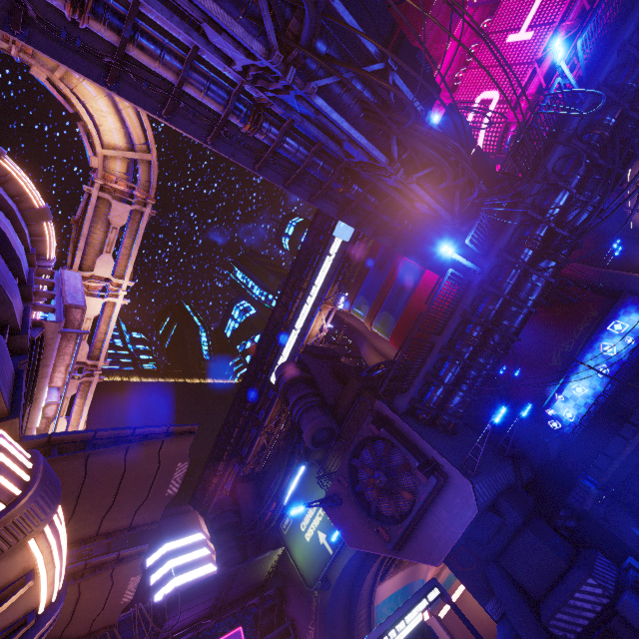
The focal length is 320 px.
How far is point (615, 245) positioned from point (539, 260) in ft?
71.6

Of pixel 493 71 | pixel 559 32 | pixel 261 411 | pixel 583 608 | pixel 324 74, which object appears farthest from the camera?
pixel 261 411

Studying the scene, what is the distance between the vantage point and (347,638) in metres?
23.9

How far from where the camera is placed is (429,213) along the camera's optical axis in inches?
584

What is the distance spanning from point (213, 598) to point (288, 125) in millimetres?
27956

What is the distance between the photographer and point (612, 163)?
13.5 meters

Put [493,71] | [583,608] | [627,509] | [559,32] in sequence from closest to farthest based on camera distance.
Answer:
[583,608] < [627,509] < [559,32] < [493,71]

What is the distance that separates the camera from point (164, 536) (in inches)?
1921

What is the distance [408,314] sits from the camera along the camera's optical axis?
130 ft

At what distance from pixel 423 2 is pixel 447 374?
171 feet

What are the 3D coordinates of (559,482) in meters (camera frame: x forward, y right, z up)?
(18.66, 14.02, -9.53)

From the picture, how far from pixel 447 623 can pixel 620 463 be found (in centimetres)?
5733

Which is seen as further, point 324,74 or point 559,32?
point 559,32

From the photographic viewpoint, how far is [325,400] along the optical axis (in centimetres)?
2466

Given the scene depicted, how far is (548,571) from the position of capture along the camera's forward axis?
43.1ft

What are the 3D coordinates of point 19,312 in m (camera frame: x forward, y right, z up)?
(7.90, -7.42, 0.19)

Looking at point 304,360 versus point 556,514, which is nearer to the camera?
point 556,514

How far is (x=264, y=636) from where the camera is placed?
24.0m

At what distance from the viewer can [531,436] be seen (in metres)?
23.5

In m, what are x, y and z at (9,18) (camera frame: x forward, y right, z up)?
(7.68, -7.46, 7.24)

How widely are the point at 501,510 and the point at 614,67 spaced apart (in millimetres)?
18967

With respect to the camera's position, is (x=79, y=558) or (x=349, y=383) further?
(x=79, y=558)

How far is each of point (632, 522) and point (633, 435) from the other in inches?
192
